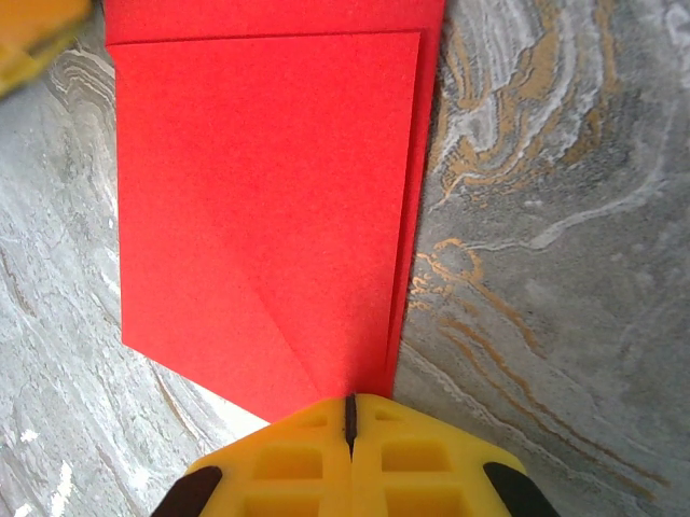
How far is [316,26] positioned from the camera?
8.1 cm

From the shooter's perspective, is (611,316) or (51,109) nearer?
(611,316)

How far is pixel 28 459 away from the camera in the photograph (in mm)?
200

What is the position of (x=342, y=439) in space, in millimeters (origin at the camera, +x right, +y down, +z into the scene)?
(-1, 31, 71)

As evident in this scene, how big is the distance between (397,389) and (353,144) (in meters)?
0.05

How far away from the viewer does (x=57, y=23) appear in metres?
0.10

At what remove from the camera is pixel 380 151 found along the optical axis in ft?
0.26

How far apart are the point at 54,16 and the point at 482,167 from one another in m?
0.11

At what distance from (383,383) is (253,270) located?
0.04m

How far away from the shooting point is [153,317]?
0.417ft

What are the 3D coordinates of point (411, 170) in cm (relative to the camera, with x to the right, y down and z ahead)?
(1.2, -1.6, 7.8)

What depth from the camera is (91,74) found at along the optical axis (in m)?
0.12

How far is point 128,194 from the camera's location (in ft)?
0.40

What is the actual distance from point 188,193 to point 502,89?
79 millimetres

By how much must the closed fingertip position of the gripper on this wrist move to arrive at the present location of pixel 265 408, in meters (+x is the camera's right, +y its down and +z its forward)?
(-0.022, 0.004, 0.016)

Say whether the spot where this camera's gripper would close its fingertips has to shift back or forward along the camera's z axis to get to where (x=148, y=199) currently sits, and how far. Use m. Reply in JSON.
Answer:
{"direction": "forward", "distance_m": 0.025}

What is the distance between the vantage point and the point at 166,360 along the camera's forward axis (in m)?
0.13

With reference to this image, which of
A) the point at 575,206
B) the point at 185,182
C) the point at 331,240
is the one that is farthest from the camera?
the point at 185,182

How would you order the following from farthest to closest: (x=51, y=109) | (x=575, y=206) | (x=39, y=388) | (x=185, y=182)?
(x=39, y=388), (x=51, y=109), (x=185, y=182), (x=575, y=206)

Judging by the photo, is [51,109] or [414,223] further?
[51,109]

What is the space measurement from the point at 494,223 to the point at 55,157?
0.14 m

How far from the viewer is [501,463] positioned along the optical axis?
0.06 meters

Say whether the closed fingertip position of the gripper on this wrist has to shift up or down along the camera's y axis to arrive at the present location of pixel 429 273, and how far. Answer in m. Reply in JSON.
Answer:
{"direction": "up", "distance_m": 0.033}

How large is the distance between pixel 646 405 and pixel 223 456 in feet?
0.22

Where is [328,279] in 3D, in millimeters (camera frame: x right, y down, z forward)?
(-4, 4, 91)

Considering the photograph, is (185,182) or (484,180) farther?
(185,182)

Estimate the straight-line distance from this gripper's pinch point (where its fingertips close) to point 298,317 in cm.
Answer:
2.5
